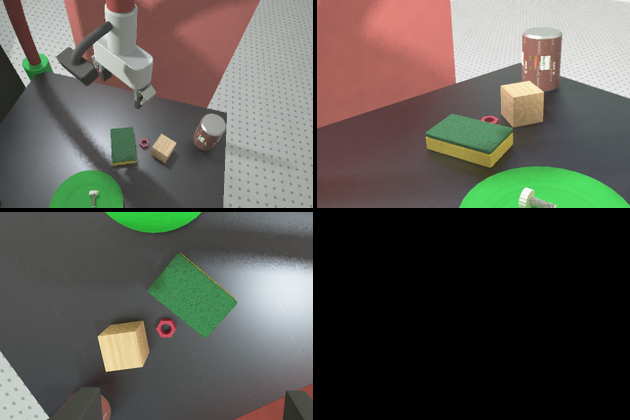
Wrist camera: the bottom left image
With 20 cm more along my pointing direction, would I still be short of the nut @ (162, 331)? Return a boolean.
True

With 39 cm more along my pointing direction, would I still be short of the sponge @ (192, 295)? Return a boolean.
False

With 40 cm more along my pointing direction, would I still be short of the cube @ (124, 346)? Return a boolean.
False

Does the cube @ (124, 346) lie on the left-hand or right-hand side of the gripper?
Left.

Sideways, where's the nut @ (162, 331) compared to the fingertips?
Left: 47 mm.

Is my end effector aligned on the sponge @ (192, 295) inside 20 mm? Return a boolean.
True

